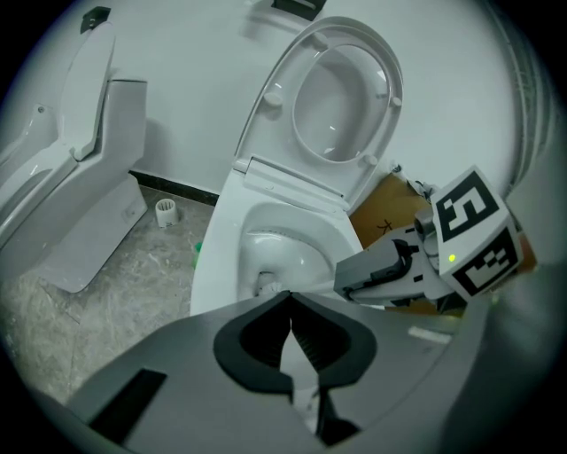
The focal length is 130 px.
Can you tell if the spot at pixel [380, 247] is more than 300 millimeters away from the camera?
no
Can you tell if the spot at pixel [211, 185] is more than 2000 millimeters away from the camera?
no
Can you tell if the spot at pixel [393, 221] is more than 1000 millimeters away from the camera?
no
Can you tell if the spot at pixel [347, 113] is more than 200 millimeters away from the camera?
yes
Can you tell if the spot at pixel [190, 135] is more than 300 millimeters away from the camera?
yes
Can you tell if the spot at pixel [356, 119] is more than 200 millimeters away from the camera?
yes
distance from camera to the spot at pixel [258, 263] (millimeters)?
approx. 391 millimeters
